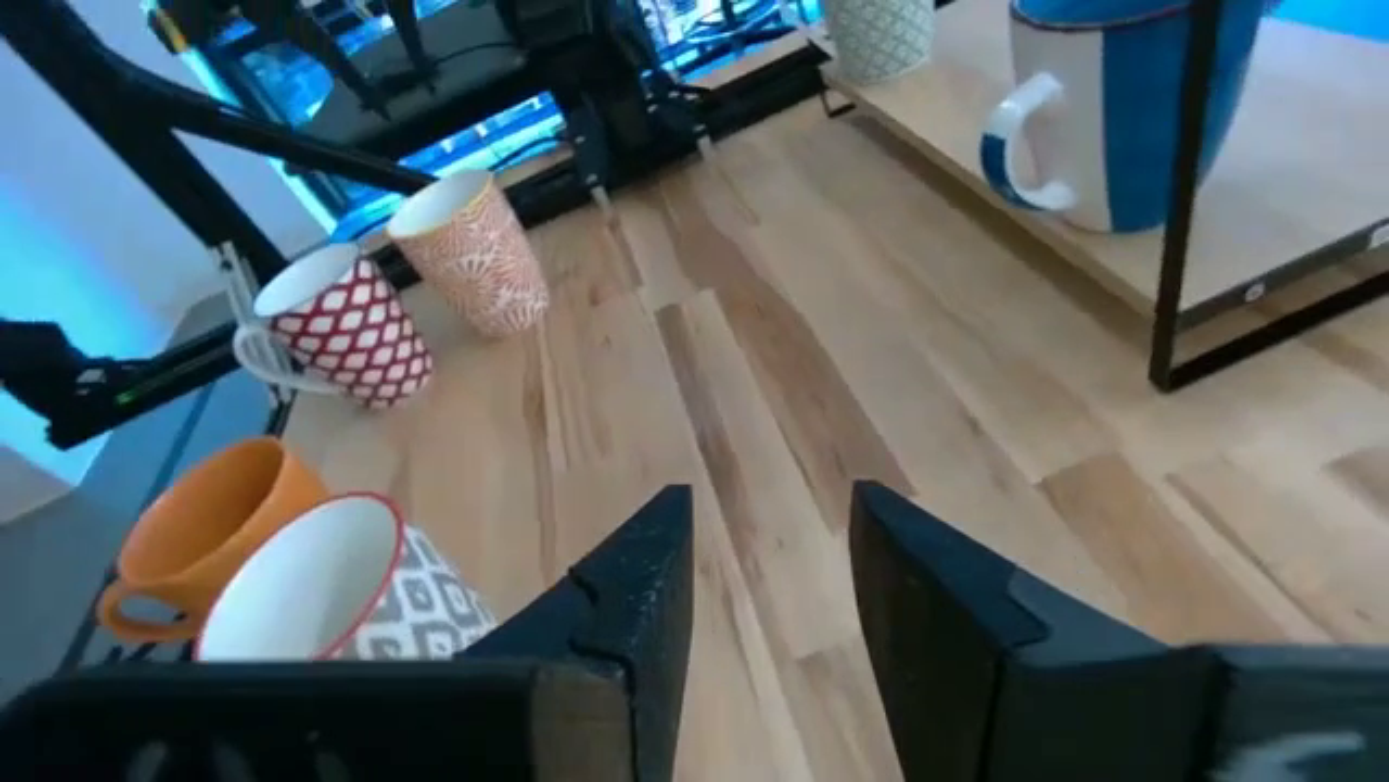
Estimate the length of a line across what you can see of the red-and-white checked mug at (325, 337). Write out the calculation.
True span ≈ 11.4 cm
Edges: (278, 276), (379, 406)
Span in the image = sqrt((379 - 278)^2 + (406 - 276)^2) = 165 px
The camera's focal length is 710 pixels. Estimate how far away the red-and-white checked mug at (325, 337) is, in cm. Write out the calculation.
Depth = focal length * true span / span in the image = 710 * 11.4 / 165 = 49.1 cm
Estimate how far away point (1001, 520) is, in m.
0.296
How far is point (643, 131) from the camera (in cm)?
64.3
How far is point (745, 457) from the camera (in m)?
0.374
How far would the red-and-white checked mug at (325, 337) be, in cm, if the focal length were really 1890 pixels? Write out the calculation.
Depth = focal length * true span / span in the image = 1890 * 11.4 / 165 = 130.6 cm
